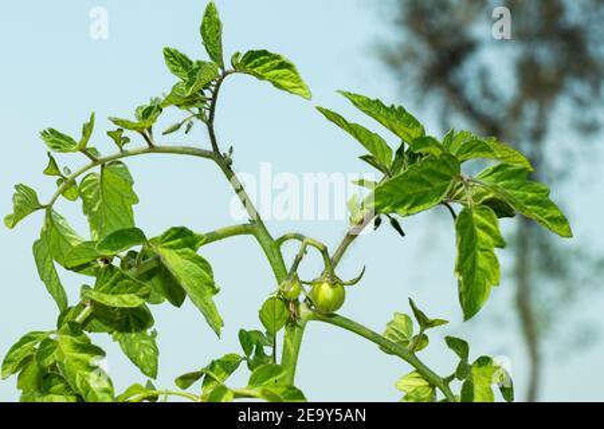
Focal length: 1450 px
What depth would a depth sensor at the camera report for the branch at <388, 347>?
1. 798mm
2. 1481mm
1.
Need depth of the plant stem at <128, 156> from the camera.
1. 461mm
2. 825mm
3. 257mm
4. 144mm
2.
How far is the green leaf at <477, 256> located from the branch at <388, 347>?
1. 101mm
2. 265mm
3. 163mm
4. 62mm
1.
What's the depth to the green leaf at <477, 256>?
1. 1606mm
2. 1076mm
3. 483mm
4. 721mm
4.
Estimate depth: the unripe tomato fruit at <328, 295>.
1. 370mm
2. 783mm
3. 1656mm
2.
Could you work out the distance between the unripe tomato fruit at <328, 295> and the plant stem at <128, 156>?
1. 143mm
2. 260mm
1.
